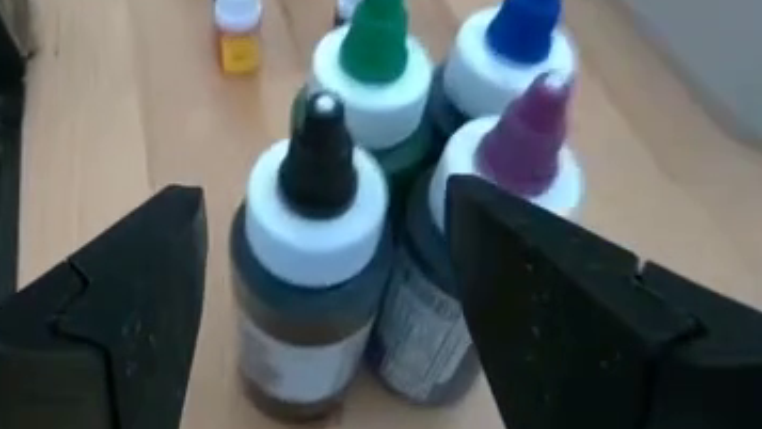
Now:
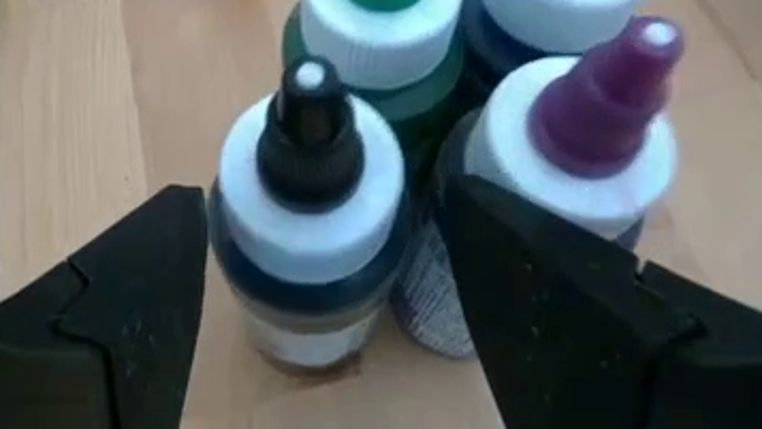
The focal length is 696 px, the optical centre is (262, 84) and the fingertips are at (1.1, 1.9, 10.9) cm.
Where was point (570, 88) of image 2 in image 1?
[502, 128]
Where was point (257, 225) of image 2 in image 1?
[272, 225]
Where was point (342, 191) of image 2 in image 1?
[343, 202]
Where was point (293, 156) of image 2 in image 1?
[307, 166]
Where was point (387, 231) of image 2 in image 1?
[376, 242]
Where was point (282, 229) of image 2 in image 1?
[293, 229]
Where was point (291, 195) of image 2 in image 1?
[302, 200]
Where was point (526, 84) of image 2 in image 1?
[472, 134]
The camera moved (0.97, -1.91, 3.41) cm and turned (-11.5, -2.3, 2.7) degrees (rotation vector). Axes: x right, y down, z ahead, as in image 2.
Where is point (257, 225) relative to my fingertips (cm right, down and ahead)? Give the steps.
In image 1: (272, 225)
Lens distortion: small
With the camera's turn undone = (272, 225) rotated by (11.5, 2.3, -2.7) degrees = (303, 82)
Shift in y = 82 - 225 = -143 px
Pixels from centre = 82 - 84 = -2 px
Depth = (focal length * move down - pixels from centre * move ahead) / shift = (696 * (-1.91) - (-2) * 3.41) / (-143) = (-1329.36 - (-6.82)) / (-143) = -1322.54 / (-143) = 9.2 cm
Right of the camera = (x - centre x) * depth / focal length = (257 - 262) * 9.2 / 696 = -0.1 cm
Down from the camera = (y - centre y) * depth / focal length = (225 - 84) * 9.2 / 696 = 1.9 cm
From the fingertips = (right, down, depth) - fingertips = (-0.1, 1.9, 9.2) - (1.1, 1.9, 10.9) = (-1.2, 0.0, -1.7) cm
Between the fingers? yes
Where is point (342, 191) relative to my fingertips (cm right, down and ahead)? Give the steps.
In image 1: (343, 202)
Lens distortion: small
With the camera's turn undone = (343, 202) rotated by (11.5, 2.3, -2.7) degrees = (372, 57)
Shift in y = 57 - 191 = -134 px
Pixels from centre = 57 - 84 = -27 px
Depth = (focal length * move down - pixels from centre * move ahead) / shift = (696 * (-1.91) - (-27) * 3.41) / (-134) = (-1329.36 - (-92.07)) / (-134) = -1237.29 / (-134) = 9.2 cm
Right of the camera = (x - centre x) * depth / focal length = (342 - 262) * 9.2 / 696 = 1.1 cm
Down from the camera = (y - centre y) * depth / focal length = (191 - 84) * 9.2 / 696 = 1.4 cm
From the fingertips = (right, down, depth) - fingertips = (1.1, 1.4, 9.2) - (1.1, 1.9, 10.9) = (0.0, -0.5, -1.7) cm
Between the fingers? yes
